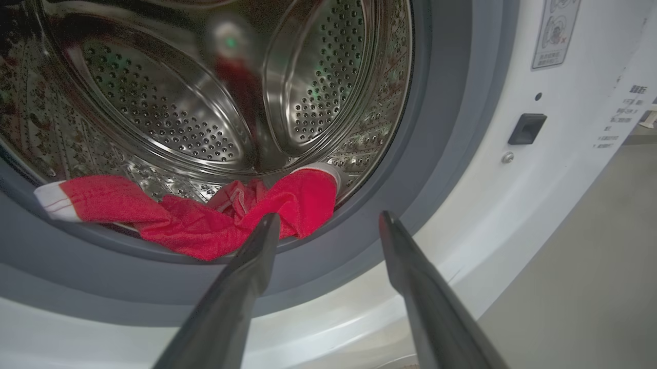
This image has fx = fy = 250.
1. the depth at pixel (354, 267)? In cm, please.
About 21.6 centimetres from the camera.
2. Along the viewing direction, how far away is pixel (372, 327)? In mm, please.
258 millimetres from the camera.
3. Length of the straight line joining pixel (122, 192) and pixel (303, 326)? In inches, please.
It comes to 7.9 inches.
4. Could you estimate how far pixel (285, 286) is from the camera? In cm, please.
Roughly 21.6 centimetres from the viewpoint.
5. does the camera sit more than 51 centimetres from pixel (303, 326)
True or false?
False
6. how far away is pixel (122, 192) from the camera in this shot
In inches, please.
Roughly 8.0 inches.
